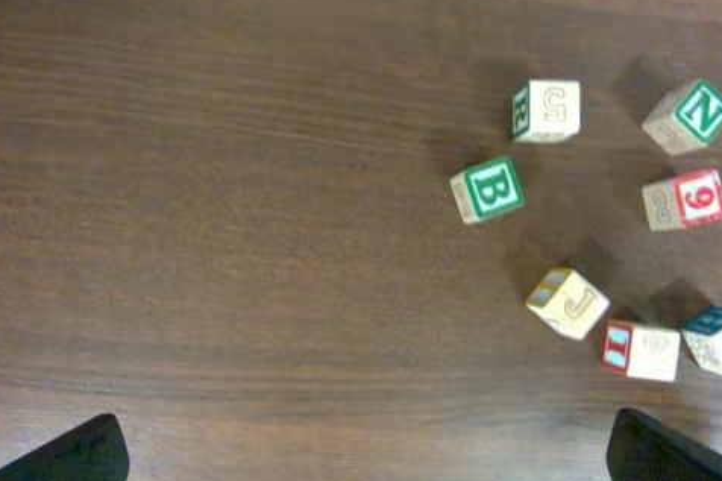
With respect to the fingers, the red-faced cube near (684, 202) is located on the right.
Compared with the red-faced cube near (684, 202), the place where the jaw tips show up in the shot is lower.
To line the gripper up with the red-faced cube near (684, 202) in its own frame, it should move 18.8 cm right and 2.3 cm down.
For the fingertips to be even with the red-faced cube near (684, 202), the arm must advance 20.9 cm.
